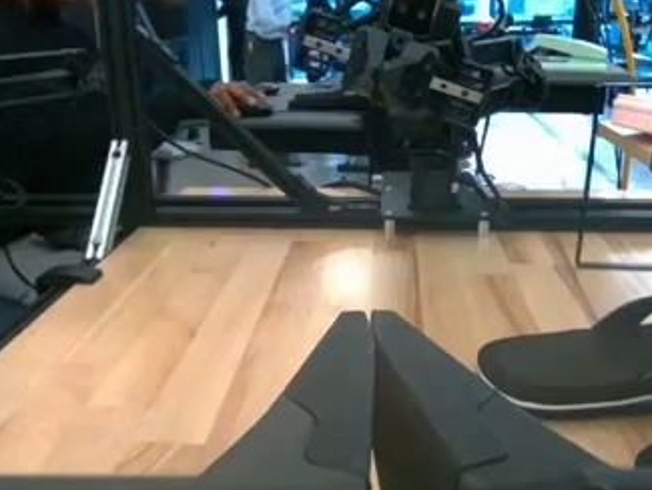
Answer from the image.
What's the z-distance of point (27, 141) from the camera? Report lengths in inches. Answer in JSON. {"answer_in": 34.5}
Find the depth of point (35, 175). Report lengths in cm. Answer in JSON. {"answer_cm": 87.9}
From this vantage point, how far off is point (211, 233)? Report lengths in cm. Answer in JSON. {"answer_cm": 77.6}
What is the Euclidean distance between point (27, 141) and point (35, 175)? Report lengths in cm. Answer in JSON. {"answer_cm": 4.8}
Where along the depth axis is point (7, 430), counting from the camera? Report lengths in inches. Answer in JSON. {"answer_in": 16.4}
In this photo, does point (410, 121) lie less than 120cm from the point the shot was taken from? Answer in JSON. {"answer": true}
